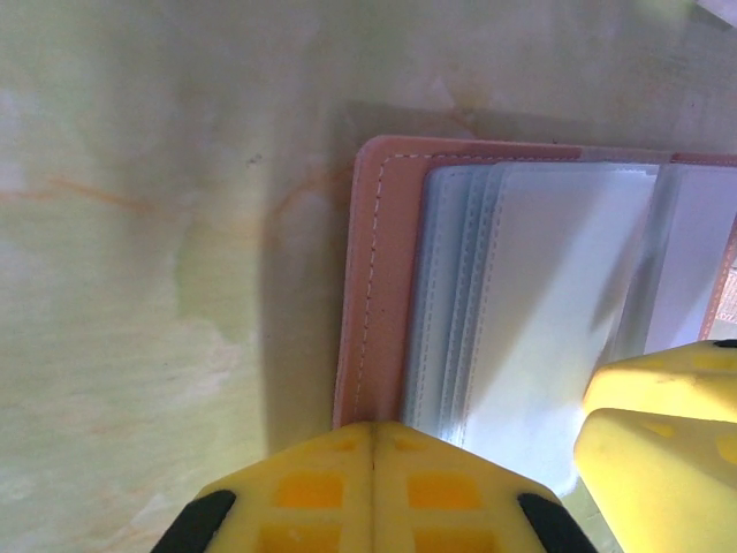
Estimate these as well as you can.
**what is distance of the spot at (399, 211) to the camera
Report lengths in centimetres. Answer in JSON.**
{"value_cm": 7.7}

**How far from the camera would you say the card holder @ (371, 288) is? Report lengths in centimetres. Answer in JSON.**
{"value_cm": 7.9}

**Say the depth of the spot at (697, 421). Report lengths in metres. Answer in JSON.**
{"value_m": 0.090}

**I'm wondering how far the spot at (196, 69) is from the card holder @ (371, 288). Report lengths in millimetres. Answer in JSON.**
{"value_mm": 43}

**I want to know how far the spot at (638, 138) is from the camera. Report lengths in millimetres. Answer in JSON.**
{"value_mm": 122}

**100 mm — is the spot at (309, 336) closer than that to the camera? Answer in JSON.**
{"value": true}

